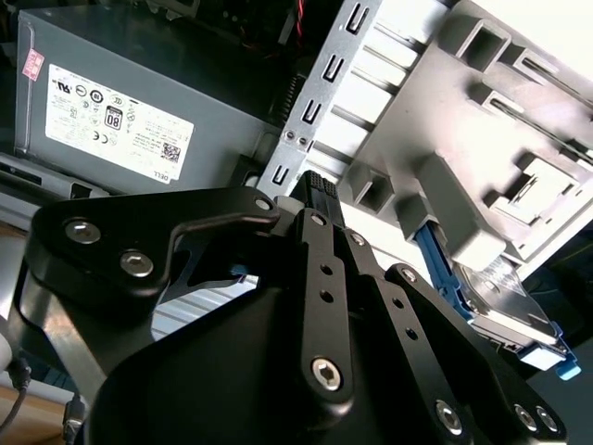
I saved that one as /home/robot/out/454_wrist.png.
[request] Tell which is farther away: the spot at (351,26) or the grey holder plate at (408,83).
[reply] Farther: the grey holder plate at (408,83)
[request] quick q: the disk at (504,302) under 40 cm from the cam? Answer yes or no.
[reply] Yes
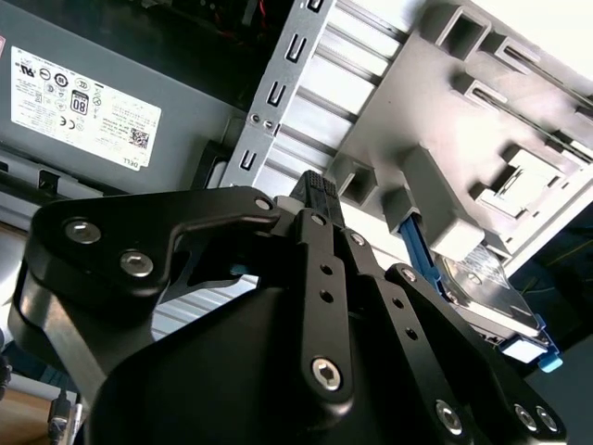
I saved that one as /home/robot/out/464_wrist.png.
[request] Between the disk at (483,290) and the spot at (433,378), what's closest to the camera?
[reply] the spot at (433,378)
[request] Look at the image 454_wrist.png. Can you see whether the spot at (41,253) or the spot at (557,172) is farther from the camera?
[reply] It would be the spot at (557,172).
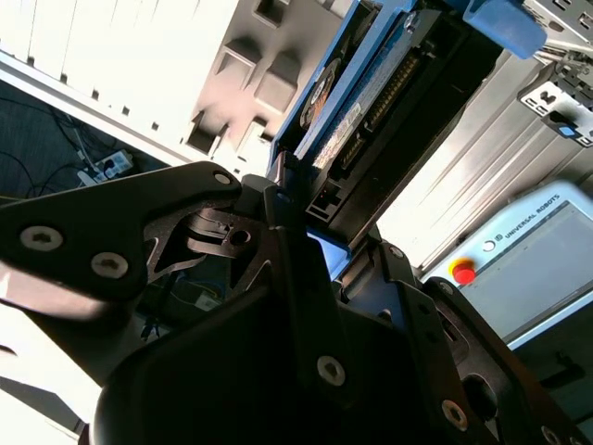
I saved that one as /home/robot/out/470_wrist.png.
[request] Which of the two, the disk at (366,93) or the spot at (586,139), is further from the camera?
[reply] The spot at (586,139) is more distant.
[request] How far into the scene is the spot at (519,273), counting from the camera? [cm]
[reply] Approximately 52.8 cm.
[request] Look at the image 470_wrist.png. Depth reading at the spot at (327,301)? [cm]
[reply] About 8.2 cm.
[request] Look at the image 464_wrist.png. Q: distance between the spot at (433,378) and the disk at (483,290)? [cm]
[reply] About 25.3 cm apart.
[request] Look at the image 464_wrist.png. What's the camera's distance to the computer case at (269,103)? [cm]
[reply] That's 17.5 cm.
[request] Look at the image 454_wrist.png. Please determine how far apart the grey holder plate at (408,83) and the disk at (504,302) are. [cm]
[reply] Estimated: 20.3 cm.
